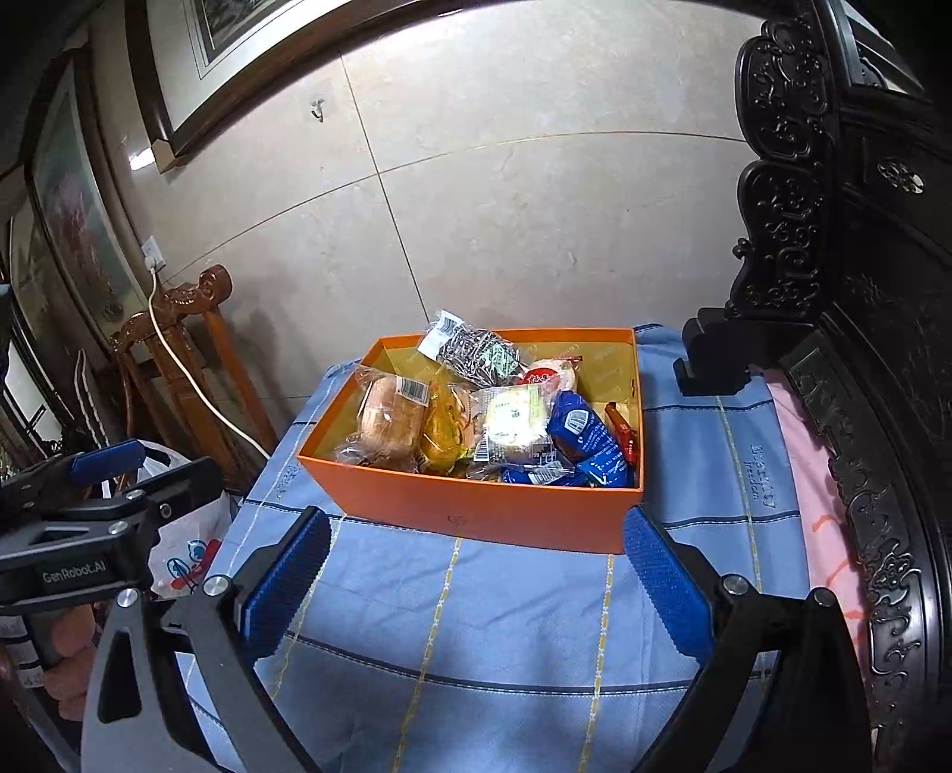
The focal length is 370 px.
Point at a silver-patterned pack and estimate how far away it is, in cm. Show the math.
Location: (472, 348)
Opposite edges: (460, 376), (487, 330)
Size in the image = √((487 - 460)² + (376 - 330)²) = 53 px
Actual size ≈ 6.2 cm
Distance from the camera = focal length · actual size / size in the image = 370 · 6.2 / 53 = 43.3 cm
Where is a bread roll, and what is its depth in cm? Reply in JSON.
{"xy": [390, 416], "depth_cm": 31.7}
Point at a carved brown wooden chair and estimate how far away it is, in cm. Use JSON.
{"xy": [178, 332], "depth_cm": 54.4}
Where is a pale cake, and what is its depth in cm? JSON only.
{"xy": [514, 419], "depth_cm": 29.2}
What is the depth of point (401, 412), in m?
0.324
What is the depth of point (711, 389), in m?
0.416
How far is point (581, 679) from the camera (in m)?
0.222
